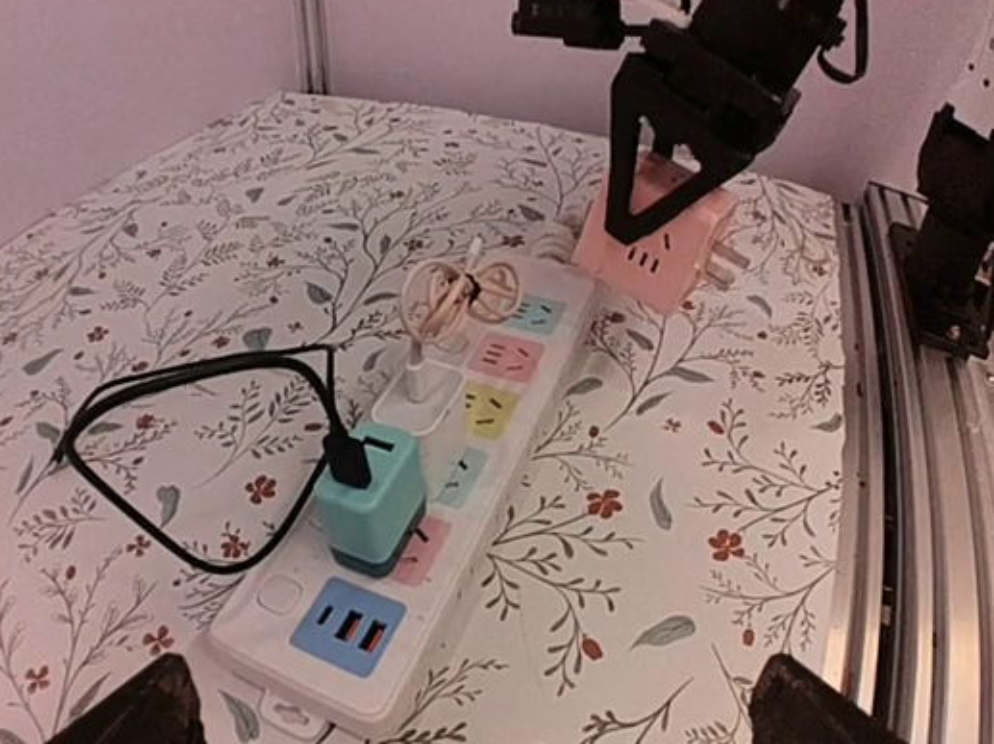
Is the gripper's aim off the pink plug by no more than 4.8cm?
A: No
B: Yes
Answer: A: No
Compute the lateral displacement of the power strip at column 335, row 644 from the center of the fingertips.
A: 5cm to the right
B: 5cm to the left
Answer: B: 5cm to the left
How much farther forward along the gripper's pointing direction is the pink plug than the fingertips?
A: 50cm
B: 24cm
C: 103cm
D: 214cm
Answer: B: 24cm
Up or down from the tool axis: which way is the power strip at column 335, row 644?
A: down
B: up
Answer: A: down
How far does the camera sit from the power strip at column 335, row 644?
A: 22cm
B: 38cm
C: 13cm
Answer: A: 22cm
